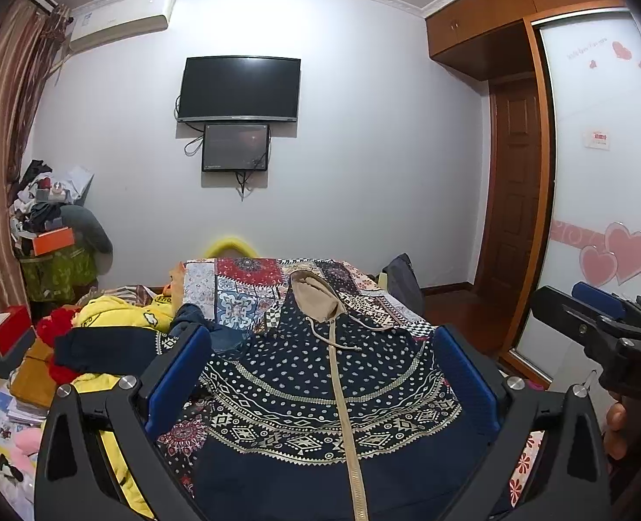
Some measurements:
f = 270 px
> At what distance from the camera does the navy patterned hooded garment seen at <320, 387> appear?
46.0 cm.
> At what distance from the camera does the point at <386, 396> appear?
42.9 cm.
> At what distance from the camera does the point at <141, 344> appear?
46.8 cm.
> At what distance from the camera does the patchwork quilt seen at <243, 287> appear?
83.8 cm.
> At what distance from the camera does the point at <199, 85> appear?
119.8 cm.
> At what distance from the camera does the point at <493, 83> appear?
164.3 cm.
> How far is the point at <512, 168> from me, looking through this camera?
170.1 cm.
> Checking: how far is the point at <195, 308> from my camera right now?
66.4 cm.
